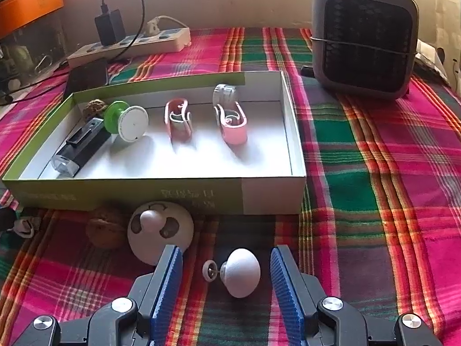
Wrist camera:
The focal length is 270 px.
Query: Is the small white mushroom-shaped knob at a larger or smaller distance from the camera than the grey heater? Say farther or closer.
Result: Closer.
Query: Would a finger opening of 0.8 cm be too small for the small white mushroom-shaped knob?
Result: Yes.
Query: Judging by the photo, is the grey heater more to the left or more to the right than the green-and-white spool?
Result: Right.
